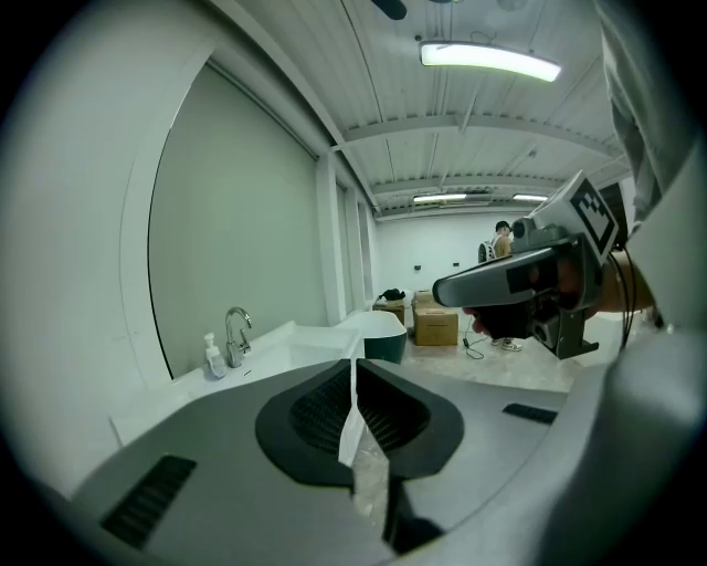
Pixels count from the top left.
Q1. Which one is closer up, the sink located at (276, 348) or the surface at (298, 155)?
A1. It's the sink located at (276, 348).

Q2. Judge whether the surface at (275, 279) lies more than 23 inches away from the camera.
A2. yes

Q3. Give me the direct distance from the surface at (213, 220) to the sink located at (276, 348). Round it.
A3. Best guess: 72 centimetres.

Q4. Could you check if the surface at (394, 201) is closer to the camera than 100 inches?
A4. no

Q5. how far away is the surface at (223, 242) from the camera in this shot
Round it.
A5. Depth: 73 centimetres.

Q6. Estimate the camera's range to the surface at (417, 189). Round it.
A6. It's 308 centimetres away.

